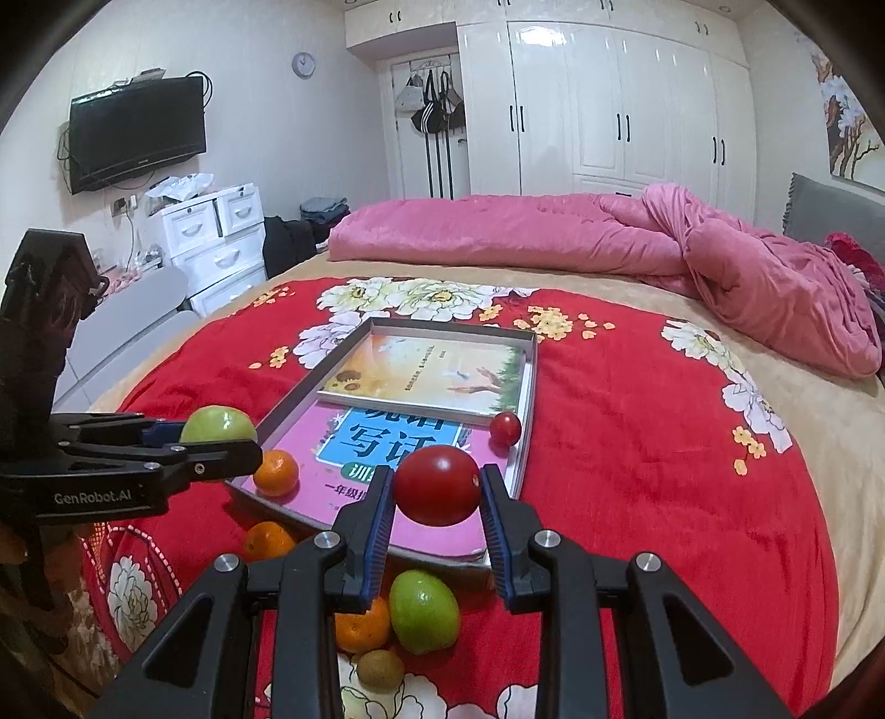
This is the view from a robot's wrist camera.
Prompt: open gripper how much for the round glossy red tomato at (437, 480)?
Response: 3 cm.

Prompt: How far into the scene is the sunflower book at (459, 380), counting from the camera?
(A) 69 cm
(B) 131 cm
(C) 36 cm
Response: C

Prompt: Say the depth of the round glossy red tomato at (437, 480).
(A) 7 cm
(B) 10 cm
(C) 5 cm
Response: B

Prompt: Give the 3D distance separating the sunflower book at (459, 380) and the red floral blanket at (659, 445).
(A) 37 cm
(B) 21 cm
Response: B

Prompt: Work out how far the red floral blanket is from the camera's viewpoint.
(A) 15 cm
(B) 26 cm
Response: B

